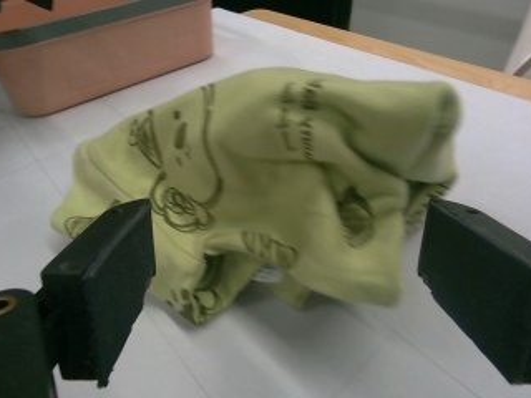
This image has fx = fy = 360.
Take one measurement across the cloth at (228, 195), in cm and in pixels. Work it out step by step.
Physical size ≈ 24.6 cm
Endpoints: (53, 214), (457, 172)
Apparent size = sqrt((457 - 53)^2 + (214 - 172)^2) = 406 px
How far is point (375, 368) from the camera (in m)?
0.18
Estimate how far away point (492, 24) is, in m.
1.42
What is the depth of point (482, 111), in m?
0.34
